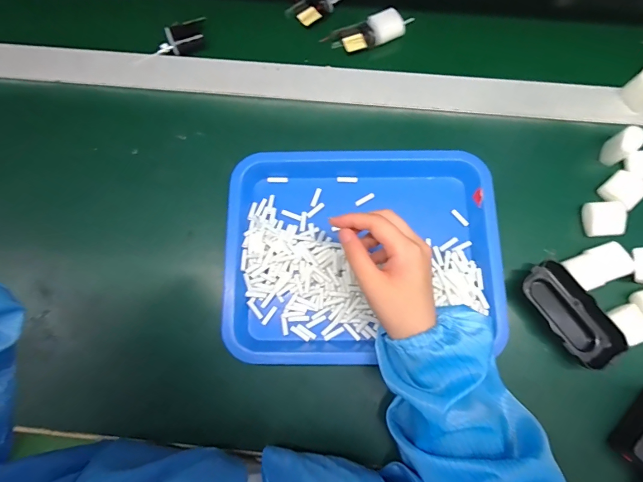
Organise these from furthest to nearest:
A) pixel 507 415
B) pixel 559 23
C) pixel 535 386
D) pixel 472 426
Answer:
pixel 559 23
pixel 535 386
pixel 507 415
pixel 472 426

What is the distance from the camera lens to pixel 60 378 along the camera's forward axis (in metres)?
0.391

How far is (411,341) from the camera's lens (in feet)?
0.969

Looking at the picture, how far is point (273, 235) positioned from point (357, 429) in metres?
0.222

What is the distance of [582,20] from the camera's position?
1.770 ft

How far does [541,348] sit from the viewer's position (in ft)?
1.270

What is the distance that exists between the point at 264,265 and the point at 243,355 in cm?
9.4

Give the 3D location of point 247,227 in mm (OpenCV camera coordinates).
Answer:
(-83, -16, 407)

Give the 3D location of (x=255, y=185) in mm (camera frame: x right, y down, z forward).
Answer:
(-76, -64, 420)

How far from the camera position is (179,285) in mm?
419

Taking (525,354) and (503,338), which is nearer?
(503,338)

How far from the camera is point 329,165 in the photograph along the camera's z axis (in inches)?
16.55

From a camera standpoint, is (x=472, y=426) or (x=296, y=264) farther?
(x=296, y=264)

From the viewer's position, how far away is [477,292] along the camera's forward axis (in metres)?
0.379

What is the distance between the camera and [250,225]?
0.409 metres

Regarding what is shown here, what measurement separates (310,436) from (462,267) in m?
0.239

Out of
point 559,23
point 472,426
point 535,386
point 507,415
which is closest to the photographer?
point 472,426

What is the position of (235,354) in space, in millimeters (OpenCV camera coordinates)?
(-85, 112, 357)

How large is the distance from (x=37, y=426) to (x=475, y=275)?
0.484 meters

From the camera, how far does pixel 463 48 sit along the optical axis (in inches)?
23.21

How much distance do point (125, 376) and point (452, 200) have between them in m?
0.418

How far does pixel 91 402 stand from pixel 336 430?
0.264m

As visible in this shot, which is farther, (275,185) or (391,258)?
(275,185)
